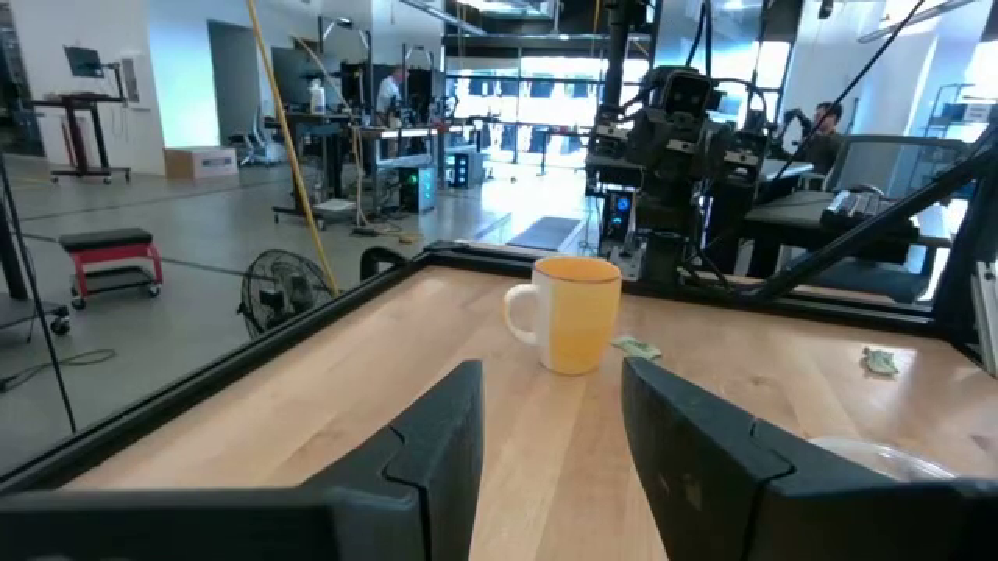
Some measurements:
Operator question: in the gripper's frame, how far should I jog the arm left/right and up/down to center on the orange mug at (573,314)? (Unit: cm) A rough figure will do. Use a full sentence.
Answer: In the gripper's frame, pointing the fingers straight at the orange mug at (573,314) calls for a shift of 5 centimetres right and 13 centimetres down.
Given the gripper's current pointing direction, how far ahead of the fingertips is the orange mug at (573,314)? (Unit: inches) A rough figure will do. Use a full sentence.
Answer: The remaining forward travel before the fingers are even with the orange mug at (573,314) is 13 inches.
